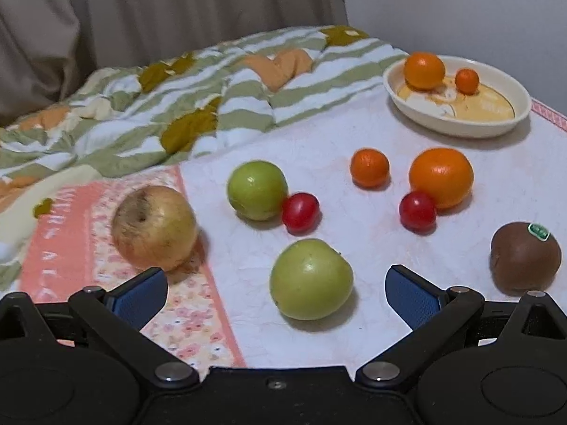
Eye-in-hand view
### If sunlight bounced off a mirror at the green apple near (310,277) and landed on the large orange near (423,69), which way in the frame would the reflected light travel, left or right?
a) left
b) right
b

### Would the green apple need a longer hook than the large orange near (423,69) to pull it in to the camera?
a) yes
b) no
b

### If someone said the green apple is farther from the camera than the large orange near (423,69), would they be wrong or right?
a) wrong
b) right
a

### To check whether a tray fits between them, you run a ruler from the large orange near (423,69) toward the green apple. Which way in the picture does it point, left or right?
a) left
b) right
a

